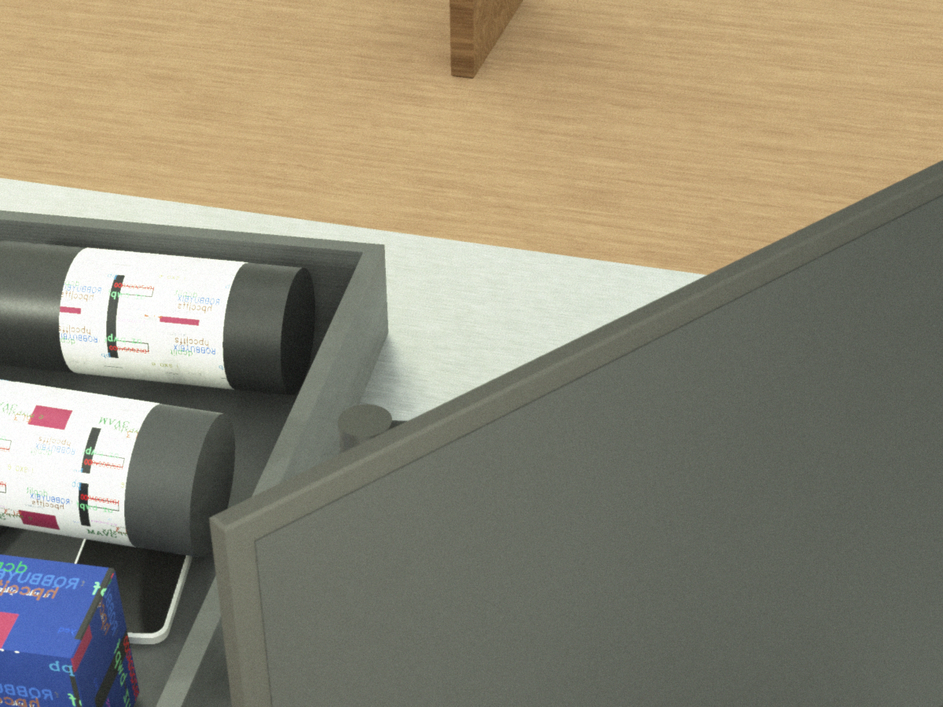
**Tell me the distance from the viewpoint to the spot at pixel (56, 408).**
108.3 cm

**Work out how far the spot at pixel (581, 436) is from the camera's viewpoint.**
58.7 cm

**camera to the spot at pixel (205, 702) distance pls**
95.8 cm

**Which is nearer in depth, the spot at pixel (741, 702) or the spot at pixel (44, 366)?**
the spot at pixel (741, 702)

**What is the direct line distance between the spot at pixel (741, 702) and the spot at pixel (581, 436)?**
20.4 cm

